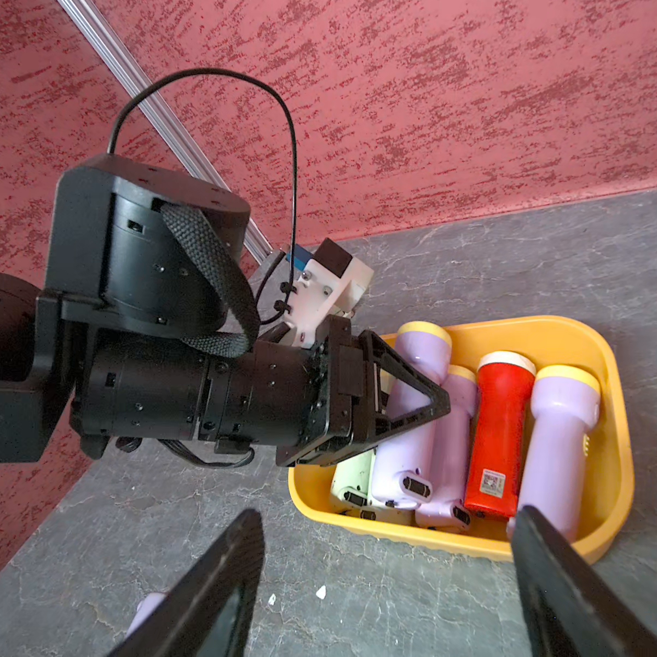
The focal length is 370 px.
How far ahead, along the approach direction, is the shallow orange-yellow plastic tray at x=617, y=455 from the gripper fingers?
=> 9.8 cm
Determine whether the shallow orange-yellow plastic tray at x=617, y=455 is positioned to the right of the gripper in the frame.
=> yes
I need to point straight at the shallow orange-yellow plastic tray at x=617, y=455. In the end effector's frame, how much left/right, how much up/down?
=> 13.5 cm right and 7.2 cm down
